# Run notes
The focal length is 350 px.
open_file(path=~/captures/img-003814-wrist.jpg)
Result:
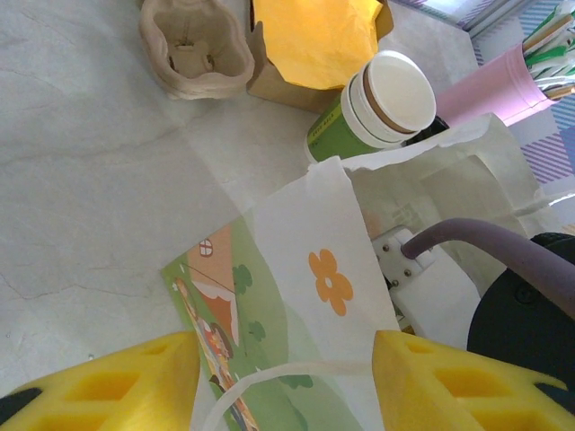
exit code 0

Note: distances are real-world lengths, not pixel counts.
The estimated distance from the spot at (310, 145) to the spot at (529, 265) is 366 millimetres.
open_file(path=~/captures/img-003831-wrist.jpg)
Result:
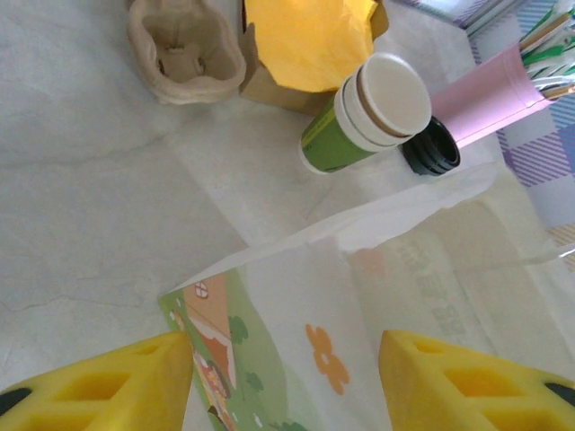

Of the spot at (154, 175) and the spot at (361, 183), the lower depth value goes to the spot at (154, 175).
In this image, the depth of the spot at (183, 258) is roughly 343 millimetres.
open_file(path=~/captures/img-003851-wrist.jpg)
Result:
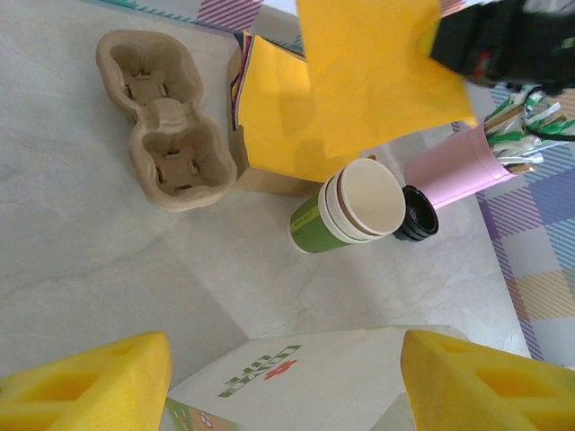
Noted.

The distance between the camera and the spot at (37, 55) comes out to 397 millimetres.
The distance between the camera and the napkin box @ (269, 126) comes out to 474 millimetres.
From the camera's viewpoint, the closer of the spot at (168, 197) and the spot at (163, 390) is the spot at (163, 390).
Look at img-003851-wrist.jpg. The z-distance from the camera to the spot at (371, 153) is 623 millimetres.
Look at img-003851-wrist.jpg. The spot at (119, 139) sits 411 millimetres from the camera.
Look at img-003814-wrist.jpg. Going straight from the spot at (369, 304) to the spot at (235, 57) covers 335 millimetres.
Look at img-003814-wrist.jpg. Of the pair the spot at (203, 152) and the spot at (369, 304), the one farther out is the spot at (203, 152).
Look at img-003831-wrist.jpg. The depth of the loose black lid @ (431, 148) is 502 millimetres.
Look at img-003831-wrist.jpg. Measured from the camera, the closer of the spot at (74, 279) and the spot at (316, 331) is the spot at (316, 331).
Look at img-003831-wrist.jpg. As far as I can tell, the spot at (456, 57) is 706 millimetres from the camera.
